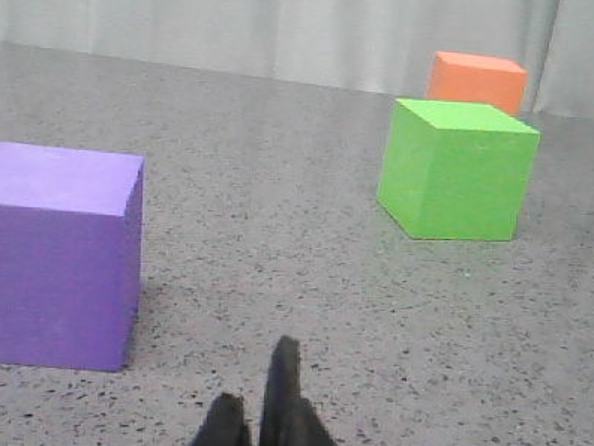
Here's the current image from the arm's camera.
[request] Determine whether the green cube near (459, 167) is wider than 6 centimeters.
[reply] yes
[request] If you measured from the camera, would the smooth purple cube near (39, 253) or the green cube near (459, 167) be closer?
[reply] smooth purple cube
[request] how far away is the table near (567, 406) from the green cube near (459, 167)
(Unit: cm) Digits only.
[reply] 15.5
